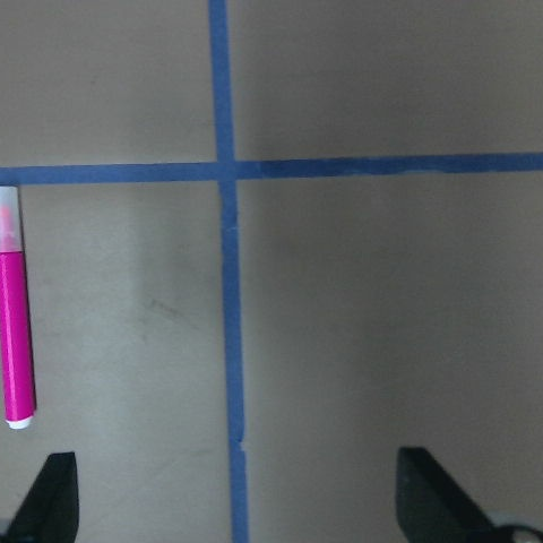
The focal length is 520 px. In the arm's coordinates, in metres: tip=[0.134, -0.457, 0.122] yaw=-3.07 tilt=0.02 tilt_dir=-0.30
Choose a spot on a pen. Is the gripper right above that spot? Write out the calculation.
Pen: pixel (13, 308)
Where the gripper would land: (220, 355)
Gap right in the picture ≈ -0.112 m
Gap up in the picture ≈ 0.028 m
Picture right, in the arm's axes = (cos(yaw), sin(yaw)) = (cos(-3.07), sin(-3.07)) = (-0.997, -0.072)
Picture up, in the arm's axes = (-sin(yaw), cos(yaw)) = (0.072, -0.997)
Move = gap right × picture right + gap up × picture up = -0.112 × (-0.997, -0.072) + 0.028 × (0.072, -0.997) = (0.114, -0.020) m
Goal = tip + move = (0.134, -0.457) + (0.114, -0.020) = (0.248, -0.477) m
Length of the move = √(0.114² + (-0.020)²) = 0.116 m
Lined up (within 0.02 m)? 0.116 ≥ 0.02, so no
